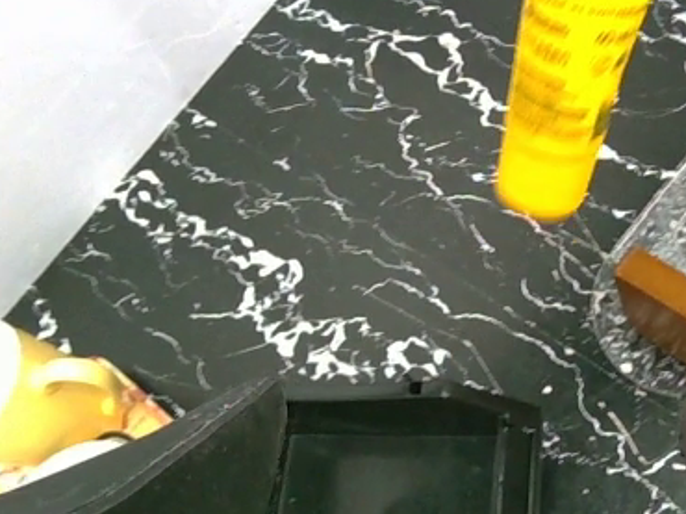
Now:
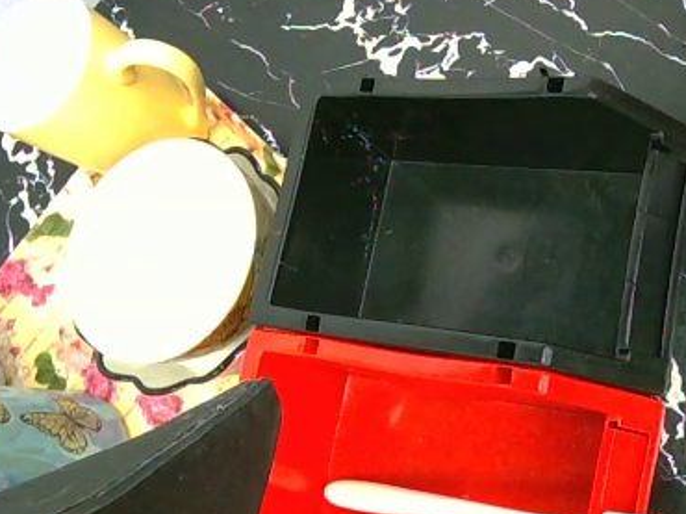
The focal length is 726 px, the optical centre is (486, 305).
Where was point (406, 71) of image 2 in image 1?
[301, 353]
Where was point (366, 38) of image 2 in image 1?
[265, 324]
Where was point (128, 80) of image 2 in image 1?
[51, 391]
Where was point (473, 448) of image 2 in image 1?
out of view
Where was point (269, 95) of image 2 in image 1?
[181, 377]
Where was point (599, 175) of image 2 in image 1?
[468, 439]
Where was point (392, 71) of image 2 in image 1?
[288, 353]
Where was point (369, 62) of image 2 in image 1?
[268, 345]
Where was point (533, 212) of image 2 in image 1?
[415, 475]
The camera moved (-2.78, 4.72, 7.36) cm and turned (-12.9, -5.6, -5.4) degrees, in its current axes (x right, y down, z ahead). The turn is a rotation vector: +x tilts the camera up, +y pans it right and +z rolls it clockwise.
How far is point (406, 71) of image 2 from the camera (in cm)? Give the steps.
Same point in image 1: (301, 353)
Lens distortion: small
Without the rotation = (301, 353) rotated by (12.9, 5.6, 5.4) degrees = (377, 175)
Shift in y = 175 - 71 = 104 px
Pixels from centre = 175 - 305 = -130 px
Depth = (focal length · move down - pixels from centre · move ahead) / shift = (726 · 4.72 - (-130) · 7.36) / 104 = (3426.72 - (-956.8)) / 104 = 4383.52 / 104 = 42.1 cm
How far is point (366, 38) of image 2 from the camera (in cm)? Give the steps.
Same point in image 1: (265, 324)
Lens distortion: small
Without the rotation = (265, 324) rotated by (12.9, 5.6, 5.4) degrees = (344, 143)
Shift in y = 143 - 38 = 105 px
Pixels from centre = 143 - 305 = -162 px
Depth = (focal length · move down - pixels from centre · move ahead) / shift = (726 · 4.72 - (-162) · 7.36) / 105 = (3426.72 - (-1192.32)) / 105 = 4619.04 / 105 = 44.0 cm
